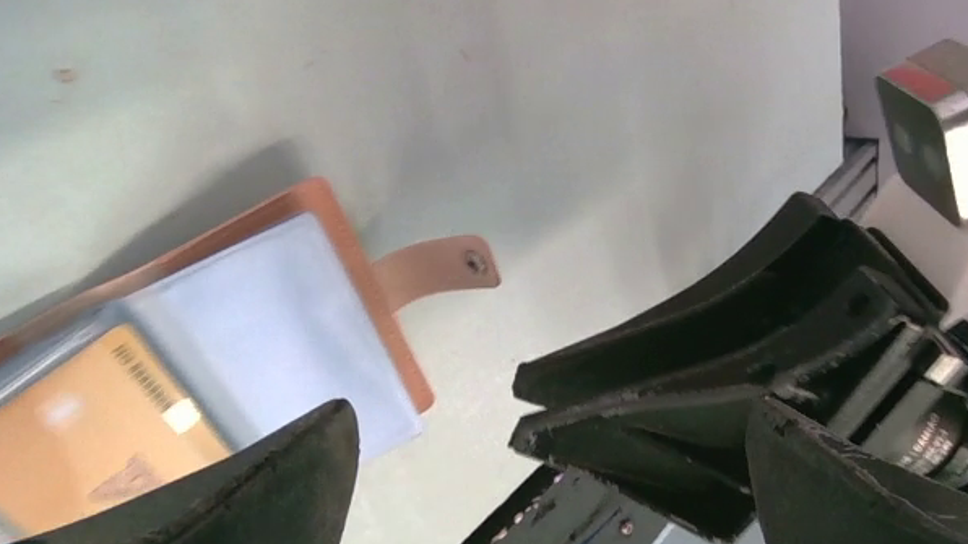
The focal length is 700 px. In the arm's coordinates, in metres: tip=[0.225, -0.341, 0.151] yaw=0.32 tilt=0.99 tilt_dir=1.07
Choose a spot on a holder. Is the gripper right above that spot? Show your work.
Holder: at (272, 312)
Spot straight below the gripper: (267, 316)
Gap right in the picture ≈ 0.002 m
Gap up in the picture ≈ 0.002 m
Picture right, in the arm's axes = (cos(yaw), sin(yaw)) = (cos(0.32), sin(0.32)) = (0.949, 0.315)
Picture up, in the arm's axes = (-sin(yaw), cos(yaw)) = (-0.315, 0.949)
Move = gap right * picture right + gap up * picture up = 0.002 * (0.949, 0.315) + 0.002 * (-0.315, 0.949) = (0.001, 0.003) m
Target = tip + move = (0.225, -0.341) + (0.001, 0.003) = (0.226, -0.338) m
Distance to move = sqrt(0.001^2 + 0.003^2) = 0.003 m
Lined up (within 0.02 m)? 0.003 < 0.02, so yes
